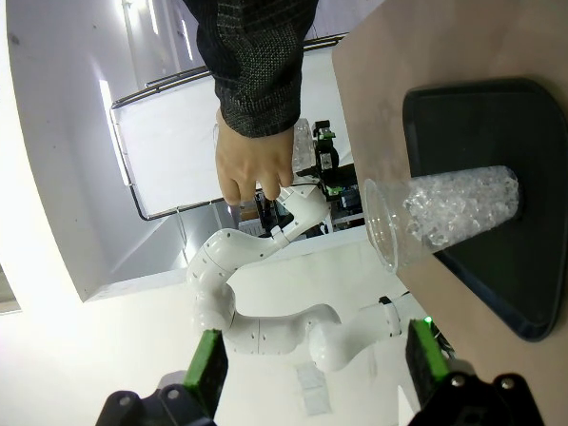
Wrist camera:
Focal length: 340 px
### I'm trying to figure out if the spot at (287,260) or the spot at (230,311) is closer to the camera. Which?
spot at (230,311)

### I'm trying to figure out if the spot at (438,144) or the spot at (537,124) is closer to the camera. Which?
spot at (537,124)

### Estimate the true distance between the spot at (438,144) and the spot at (26,275). [feet] A rough figure will do.
9

### Estimate how far the spot at (272,268) lies from the spot at (537,124) in the physical scene. [feet] A rough figure will do.
6

